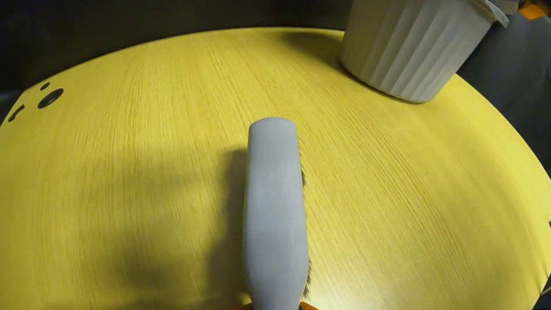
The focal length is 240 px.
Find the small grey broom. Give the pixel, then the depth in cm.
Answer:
(274, 225), 10.6 cm

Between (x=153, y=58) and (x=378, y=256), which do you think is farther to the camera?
(x=153, y=58)

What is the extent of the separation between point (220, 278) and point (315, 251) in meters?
0.07

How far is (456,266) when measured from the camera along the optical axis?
142 millimetres

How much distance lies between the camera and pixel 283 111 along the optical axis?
0.756ft

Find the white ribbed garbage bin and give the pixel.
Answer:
[410,34]

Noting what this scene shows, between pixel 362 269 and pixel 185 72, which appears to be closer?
pixel 362 269

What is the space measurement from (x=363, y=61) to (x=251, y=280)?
0.983 ft

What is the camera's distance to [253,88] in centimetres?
25.1

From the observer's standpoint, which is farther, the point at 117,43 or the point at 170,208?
the point at 117,43

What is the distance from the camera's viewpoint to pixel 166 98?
0.23 meters

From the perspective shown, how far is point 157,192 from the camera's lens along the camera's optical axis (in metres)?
0.16

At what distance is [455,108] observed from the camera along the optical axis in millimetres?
315

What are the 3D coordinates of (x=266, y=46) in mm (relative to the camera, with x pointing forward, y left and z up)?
(331, 14, 188)

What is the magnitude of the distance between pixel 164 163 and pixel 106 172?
0.05m

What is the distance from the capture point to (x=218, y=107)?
0.22m

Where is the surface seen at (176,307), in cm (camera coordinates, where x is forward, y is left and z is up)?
(10.9, 6.3, -10.2)

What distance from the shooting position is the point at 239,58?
0.975 feet

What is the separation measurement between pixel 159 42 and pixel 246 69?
0.653 ft

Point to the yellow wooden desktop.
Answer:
(113, 210)
